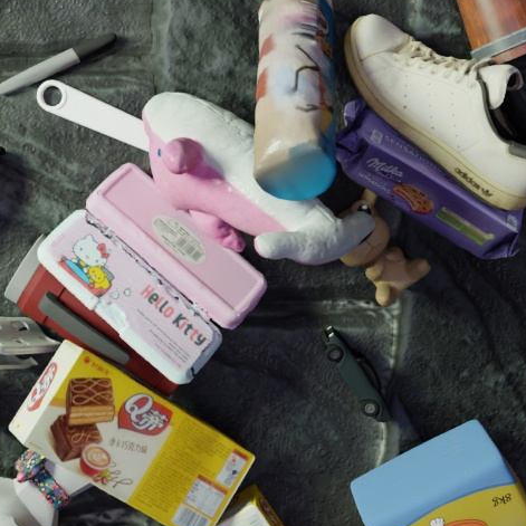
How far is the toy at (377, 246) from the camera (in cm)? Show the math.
Endpoints: (345, 210), (410, 286)
Actual span ≈ 10.0 cm
Span in pixels = √((410 - 345)² + (286 - 210)²) = 100 px
Focal length ≈ 1020 px
Depth = focal length × actual span / span in pixels = 1020 × 10.0 / 100 = 102.0 cm
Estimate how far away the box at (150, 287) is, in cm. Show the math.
Endpoints: (71, 213), (218, 345)
Actual span ≈ 19.8 cm
Span in pixels = √((218 - 71)² + (345 - 213)²) = 198 px
Depth = focal length × actual span / span in pixels = 1020 × 19.8 / 198 = 102.0 cm
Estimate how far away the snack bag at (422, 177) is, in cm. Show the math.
Endpoints: (341, 128), (517, 251)
Actual span ≈ 21.0 cm
Span in pixels = √((517 - 341)² + (251 - 128)²) = 215 px
Depth = focal length × actual span / span in pixels = 1020 × 21.0 / 215 = 99.6 cm
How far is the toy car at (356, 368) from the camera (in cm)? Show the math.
Endpoints: (327, 327), (387, 421)
Actual span ≈ 11.6 cm
Span in pixels = √((387 - 327)² + (421 - 327)²) = 112 px
Depth = focal length × actual span / span in pixels = 1020 × 11.6 / 112 = 105.6 cm
